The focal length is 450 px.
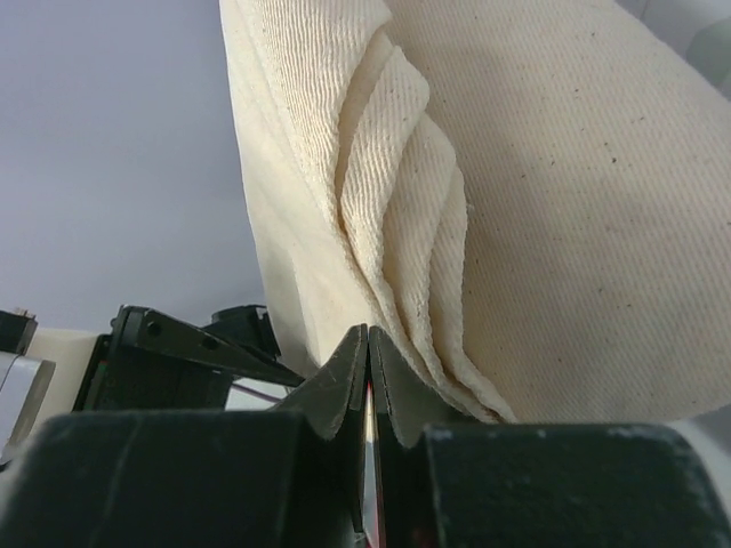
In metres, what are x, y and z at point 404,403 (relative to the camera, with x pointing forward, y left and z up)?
(0.082, -0.006, -0.022)

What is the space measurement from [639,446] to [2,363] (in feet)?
0.74

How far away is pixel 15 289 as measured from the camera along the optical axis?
2.334ft

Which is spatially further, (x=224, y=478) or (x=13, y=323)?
(x=13, y=323)

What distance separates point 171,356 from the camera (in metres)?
0.25

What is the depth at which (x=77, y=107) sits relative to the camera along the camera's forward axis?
1.921 feet

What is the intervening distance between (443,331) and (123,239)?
0.77 meters

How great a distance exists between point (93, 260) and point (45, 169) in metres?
0.17

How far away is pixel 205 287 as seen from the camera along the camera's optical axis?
869 millimetres

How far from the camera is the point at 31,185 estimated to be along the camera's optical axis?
62.4cm

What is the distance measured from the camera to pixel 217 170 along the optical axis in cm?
72.5

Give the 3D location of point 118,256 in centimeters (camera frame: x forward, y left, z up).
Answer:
(74.9, 43.1, 4.2)

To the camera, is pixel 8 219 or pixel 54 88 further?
pixel 8 219

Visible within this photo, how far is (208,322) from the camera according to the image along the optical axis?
0.93m

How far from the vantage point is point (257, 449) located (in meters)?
0.03

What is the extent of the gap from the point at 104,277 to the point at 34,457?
853 millimetres
